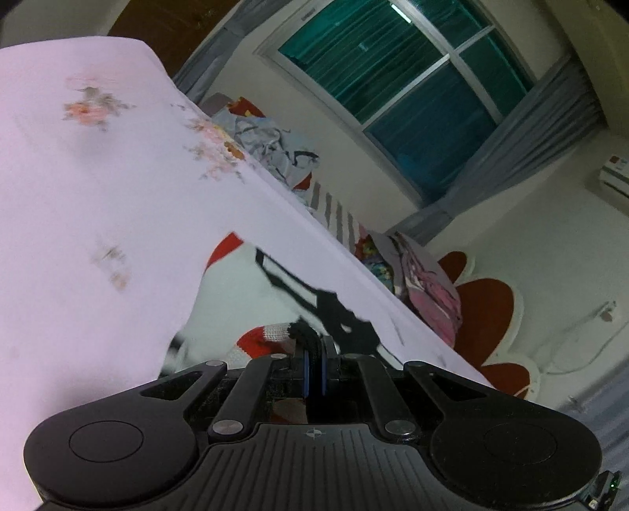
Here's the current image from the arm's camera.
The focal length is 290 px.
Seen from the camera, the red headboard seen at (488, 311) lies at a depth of 60.9 inches.
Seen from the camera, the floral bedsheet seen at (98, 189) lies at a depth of 9.3 inches.
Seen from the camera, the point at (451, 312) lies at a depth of 54.0 inches.
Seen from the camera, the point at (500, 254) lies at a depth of 72.0 inches.
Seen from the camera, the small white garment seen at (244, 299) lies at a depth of 12.8 inches.
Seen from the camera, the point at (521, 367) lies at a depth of 45.6 inches.
